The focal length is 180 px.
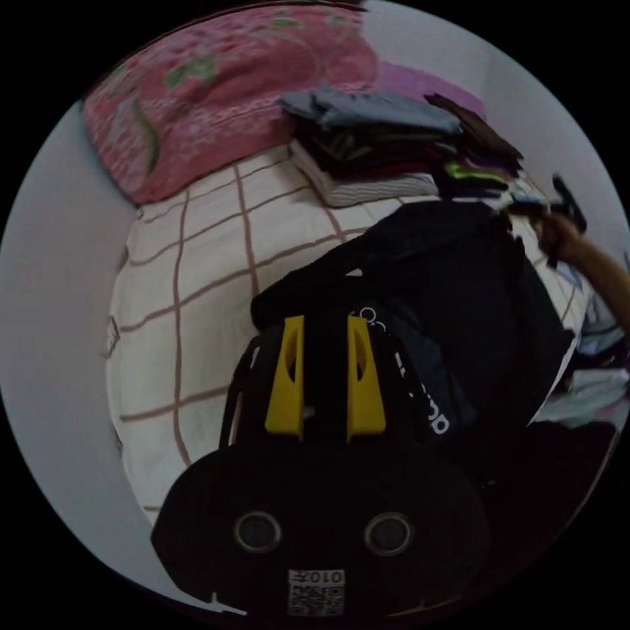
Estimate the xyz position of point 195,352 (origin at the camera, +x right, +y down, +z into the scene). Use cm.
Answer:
(-23.0, 5.7, 29.7)

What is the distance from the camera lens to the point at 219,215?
42.3 centimetres

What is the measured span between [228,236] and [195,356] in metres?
0.29

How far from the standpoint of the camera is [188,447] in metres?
0.23

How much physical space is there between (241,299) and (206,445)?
274 mm

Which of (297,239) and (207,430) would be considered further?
(297,239)

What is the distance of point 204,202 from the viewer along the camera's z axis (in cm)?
45.2

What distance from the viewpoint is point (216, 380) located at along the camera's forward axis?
277mm

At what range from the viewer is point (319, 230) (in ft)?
1.23

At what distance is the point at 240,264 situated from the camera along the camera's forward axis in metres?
0.36

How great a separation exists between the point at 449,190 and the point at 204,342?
0.74 metres

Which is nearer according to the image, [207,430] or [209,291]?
[207,430]

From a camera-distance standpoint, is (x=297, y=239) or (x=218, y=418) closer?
(x=218, y=418)

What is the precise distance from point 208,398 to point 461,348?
439mm

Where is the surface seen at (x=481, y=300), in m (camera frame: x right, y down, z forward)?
(0.316, -0.041, 0.272)

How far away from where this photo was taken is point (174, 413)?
0.26 metres

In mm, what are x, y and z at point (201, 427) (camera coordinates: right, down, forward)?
(-203, 182, 248)

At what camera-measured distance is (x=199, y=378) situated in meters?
0.28

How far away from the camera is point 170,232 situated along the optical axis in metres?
0.42

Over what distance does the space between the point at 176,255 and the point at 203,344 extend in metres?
0.29

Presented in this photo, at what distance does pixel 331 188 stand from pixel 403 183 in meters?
0.19
